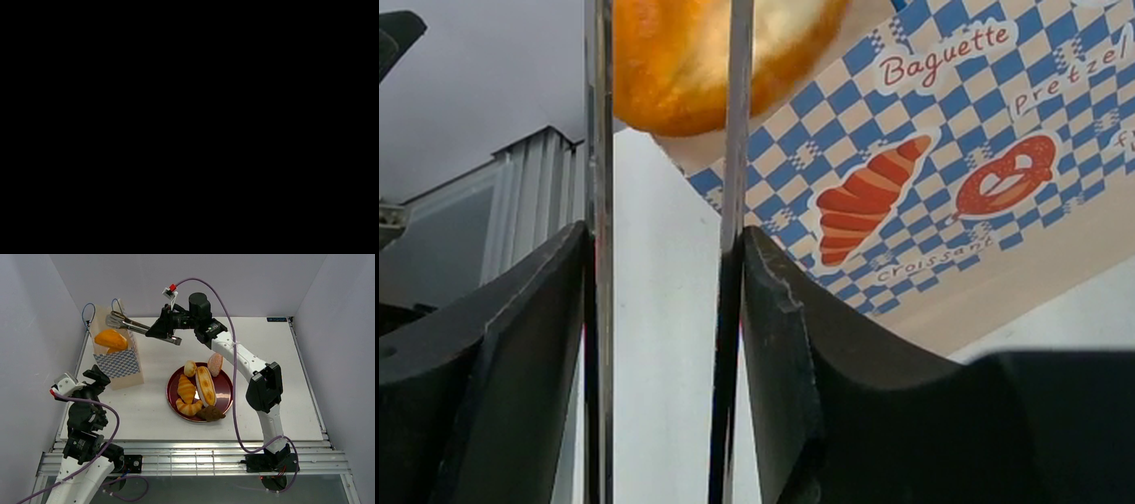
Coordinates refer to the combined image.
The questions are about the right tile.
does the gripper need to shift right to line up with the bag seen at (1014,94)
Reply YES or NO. YES
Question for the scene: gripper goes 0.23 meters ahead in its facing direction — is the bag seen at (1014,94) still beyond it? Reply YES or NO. NO
